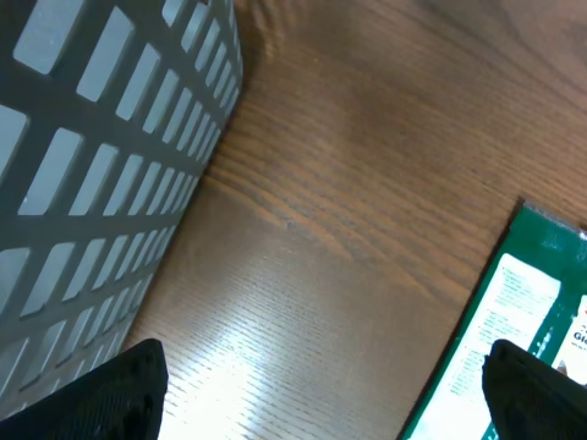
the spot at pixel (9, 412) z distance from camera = 0.161 m
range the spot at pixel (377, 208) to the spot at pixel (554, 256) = 0.147 m
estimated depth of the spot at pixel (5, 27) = 0.083 m
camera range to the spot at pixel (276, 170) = 0.327 m
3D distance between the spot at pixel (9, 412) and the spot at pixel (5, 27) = 0.146 m
